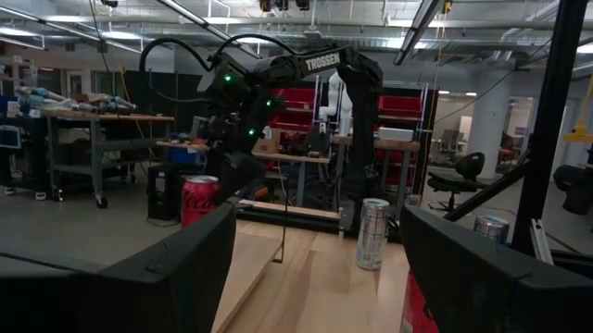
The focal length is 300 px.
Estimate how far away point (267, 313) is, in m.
0.437
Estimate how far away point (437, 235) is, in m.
0.086
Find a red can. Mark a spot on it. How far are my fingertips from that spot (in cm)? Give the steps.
Where the fingertips would meet: at (326, 222), depth: about 11.0 cm
Red can: at (200, 186), depth: about 52.1 cm
Forward = object depth - fingertip depth = 52.1 - 11.0 = 41.1 cm
Right of the fingertips: about -18.0 cm
Down from the fingertips: about 1.0 cm
Total distance = sqrt(forward^2 + right^2 + down^2) = sqrt(41.1^2 + (-18.0)^2 + 1.0^2) = 44.9 cm
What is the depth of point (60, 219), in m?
2.999
